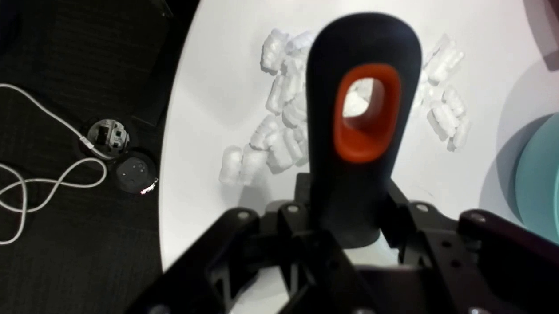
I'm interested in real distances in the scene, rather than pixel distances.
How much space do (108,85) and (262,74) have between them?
0.89 meters

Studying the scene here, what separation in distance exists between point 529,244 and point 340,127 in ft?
0.23

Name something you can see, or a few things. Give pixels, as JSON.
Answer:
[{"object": "orange ring", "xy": [362, 144]}]

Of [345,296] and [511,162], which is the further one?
[511,162]

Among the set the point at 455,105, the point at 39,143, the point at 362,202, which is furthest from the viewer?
the point at 39,143

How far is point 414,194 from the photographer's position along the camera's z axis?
0.31 m

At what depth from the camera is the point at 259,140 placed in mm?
284

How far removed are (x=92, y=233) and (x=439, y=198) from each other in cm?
104.7

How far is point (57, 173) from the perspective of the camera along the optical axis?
1.01 m

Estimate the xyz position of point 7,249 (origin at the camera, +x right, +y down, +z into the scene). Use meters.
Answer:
(-0.838, 0.287, 1.010)

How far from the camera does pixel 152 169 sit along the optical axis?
3.308ft

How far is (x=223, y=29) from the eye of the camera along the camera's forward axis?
0.27 m

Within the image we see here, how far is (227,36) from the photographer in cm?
27.4

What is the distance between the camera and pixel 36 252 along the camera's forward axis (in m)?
1.01

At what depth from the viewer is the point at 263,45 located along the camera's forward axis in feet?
0.91

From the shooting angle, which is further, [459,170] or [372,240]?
[459,170]

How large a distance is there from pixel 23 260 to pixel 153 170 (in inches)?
19.25

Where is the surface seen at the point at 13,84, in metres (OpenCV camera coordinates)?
(-0.791, -0.216, 0.976)
